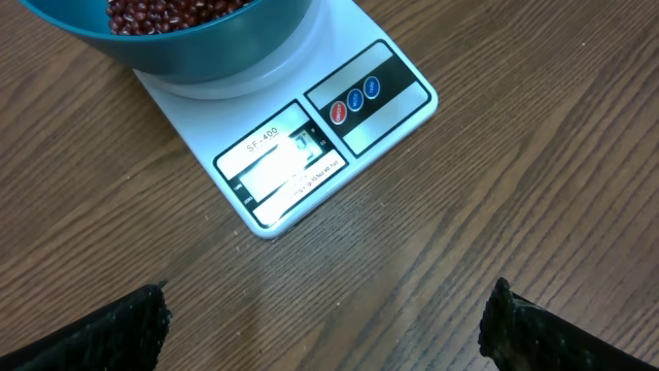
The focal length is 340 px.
I want to know how far the spot at (160,236) is from the spot at (138,136). Use centimetres. Reply in plain English.
The distance from the spot at (160,236) to the spot at (138,136) is 7.5 centimeters.

I need to know: is the spot at (376,20) over 10 centimeters from the camera? (yes/no)
Yes.

Tell me how far it is between the spot at (419,259) and the spot at (507,154). Use centimetres. Reply in plain English.
The real-world distance between the spot at (419,259) and the spot at (507,154) is approximately 9.5 centimeters.

Estimate how far from the lens the spot at (160,236) is. Use centimetres. Reply in plain English.
From where the picture was taken, the spot at (160,236) is about 21.9 centimeters away.

Checking: how far is the spot at (565,79) from my camera right now (centimetres)? Reply in plain English.
The estimated depth of the spot at (565,79) from the camera is 24.0 centimeters.

